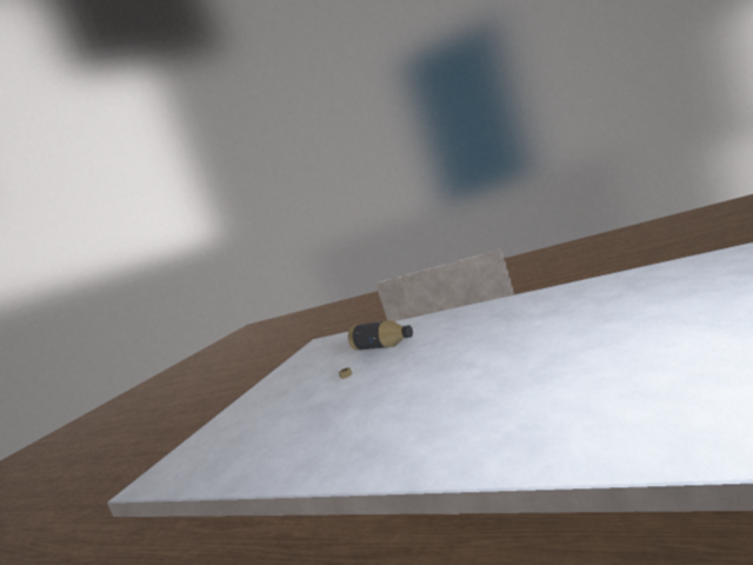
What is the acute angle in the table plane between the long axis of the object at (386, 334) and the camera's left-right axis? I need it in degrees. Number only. 35
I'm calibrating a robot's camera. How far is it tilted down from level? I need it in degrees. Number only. 8
